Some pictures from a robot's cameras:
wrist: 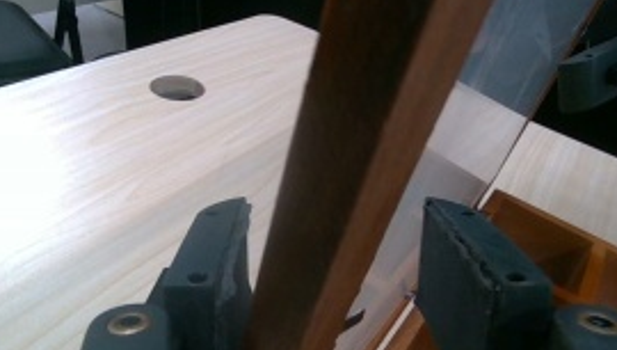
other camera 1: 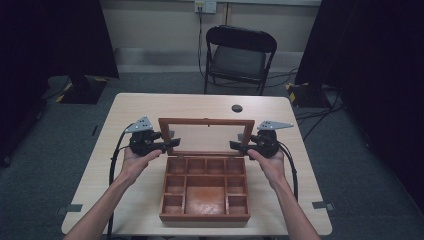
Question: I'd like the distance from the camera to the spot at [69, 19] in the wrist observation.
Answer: 100.3 cm

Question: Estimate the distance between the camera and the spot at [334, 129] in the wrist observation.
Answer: 5.3 cm

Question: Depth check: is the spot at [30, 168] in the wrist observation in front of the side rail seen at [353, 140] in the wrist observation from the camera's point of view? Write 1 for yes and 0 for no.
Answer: 0

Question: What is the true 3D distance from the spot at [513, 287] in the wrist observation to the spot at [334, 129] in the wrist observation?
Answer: 3.7 cm

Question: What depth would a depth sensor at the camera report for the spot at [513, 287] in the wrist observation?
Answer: 6.9 cm

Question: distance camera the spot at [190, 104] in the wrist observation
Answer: 44.2 cm

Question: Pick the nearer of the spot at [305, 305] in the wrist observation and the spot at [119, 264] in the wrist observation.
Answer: the spot at [305, 305] in the wrist observation

